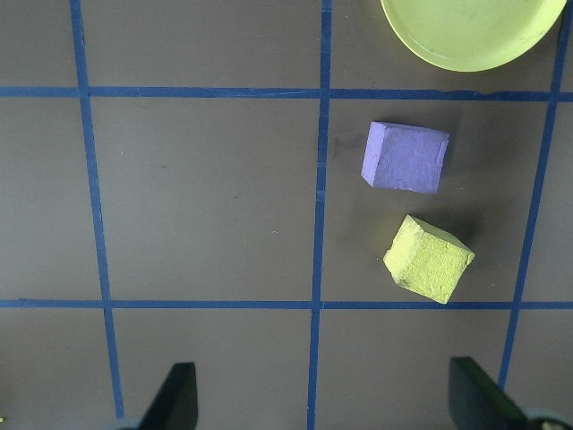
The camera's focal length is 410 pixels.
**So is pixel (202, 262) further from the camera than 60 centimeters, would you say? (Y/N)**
N

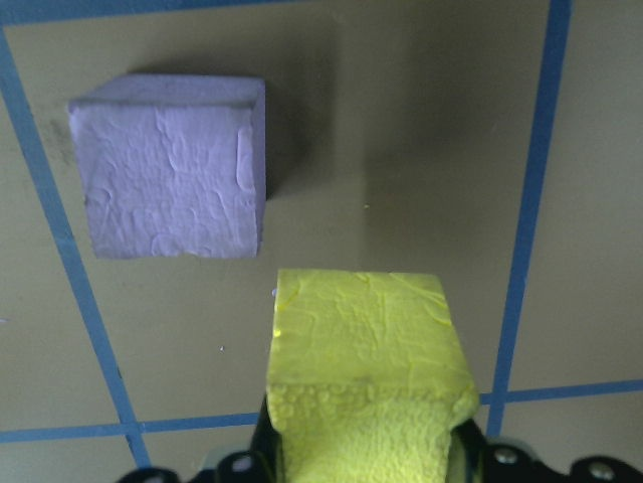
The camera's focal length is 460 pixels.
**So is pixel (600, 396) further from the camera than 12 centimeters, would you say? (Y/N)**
Y

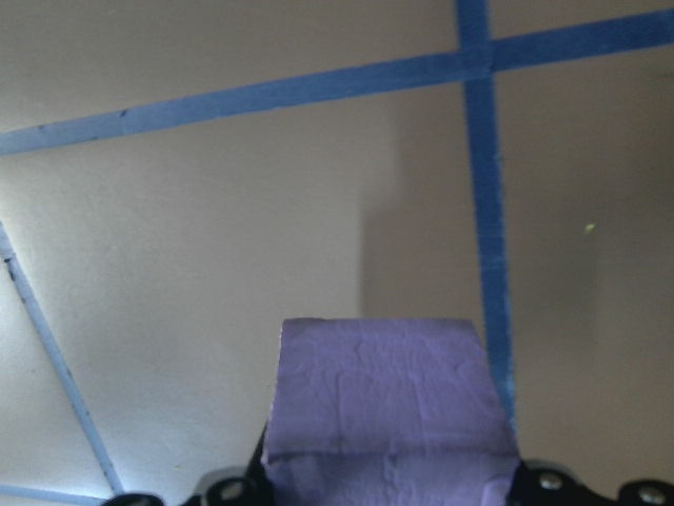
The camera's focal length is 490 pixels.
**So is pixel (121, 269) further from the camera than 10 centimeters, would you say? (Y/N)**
Y

